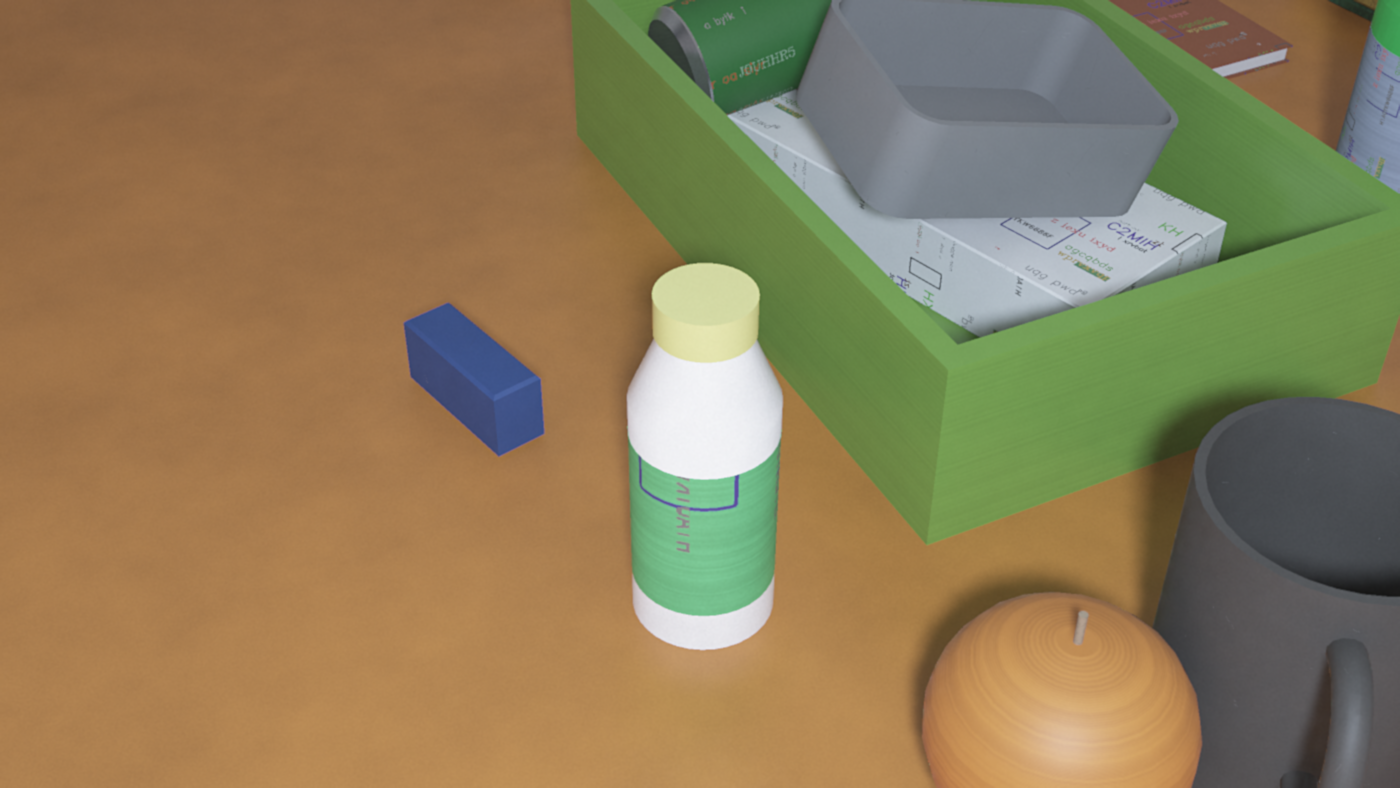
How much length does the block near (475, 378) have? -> approximately 65 mm
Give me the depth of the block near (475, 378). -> approximately 591 mm
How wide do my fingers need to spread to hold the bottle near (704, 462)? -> approximately 44 mm
